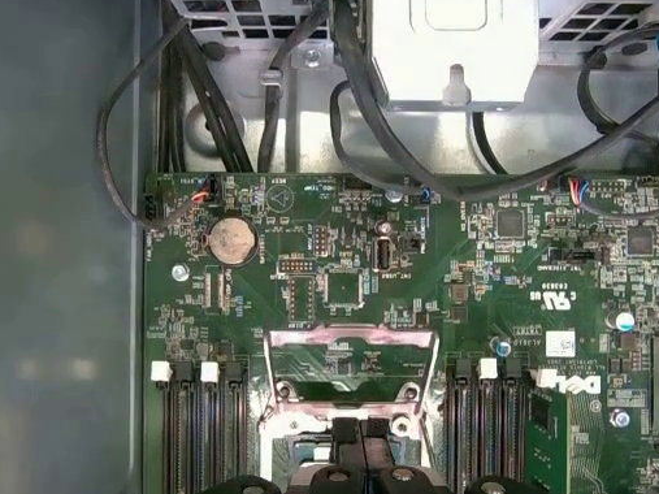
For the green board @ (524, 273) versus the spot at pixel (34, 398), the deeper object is the green board @ (524, 273).
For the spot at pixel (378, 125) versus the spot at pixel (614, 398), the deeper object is the spot at pixel (614, 398).
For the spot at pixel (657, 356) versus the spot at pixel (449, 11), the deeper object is the spot at pixel (657, 356).
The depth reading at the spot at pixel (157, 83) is 24.0 centimetres.
